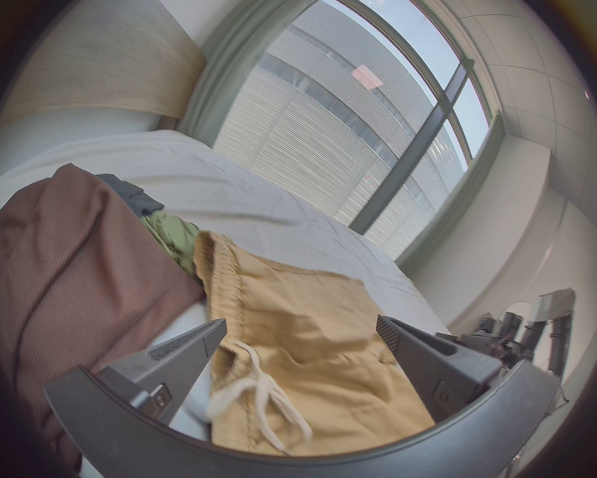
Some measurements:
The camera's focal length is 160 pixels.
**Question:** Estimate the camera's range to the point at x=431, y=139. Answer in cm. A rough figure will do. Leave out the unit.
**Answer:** 102

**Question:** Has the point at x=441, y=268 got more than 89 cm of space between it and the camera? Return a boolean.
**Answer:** True

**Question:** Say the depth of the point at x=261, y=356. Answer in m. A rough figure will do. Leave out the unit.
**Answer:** 0.12

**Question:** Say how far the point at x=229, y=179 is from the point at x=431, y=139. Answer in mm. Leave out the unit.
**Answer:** 1632

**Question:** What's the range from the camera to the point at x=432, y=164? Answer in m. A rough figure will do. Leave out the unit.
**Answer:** 1.22

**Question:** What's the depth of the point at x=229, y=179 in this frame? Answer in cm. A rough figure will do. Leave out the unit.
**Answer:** 57

